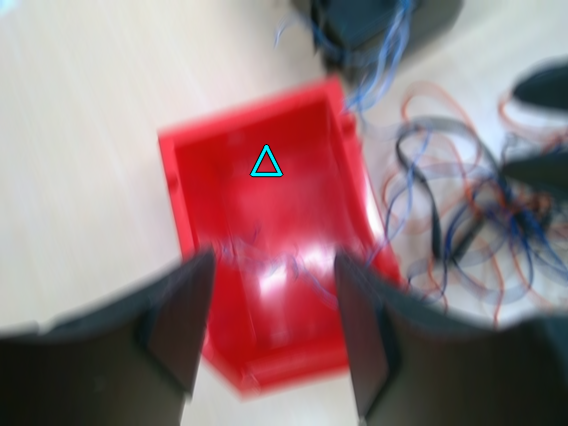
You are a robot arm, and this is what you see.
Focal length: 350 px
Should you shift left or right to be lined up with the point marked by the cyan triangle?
left

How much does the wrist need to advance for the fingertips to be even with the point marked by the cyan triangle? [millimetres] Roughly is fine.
135

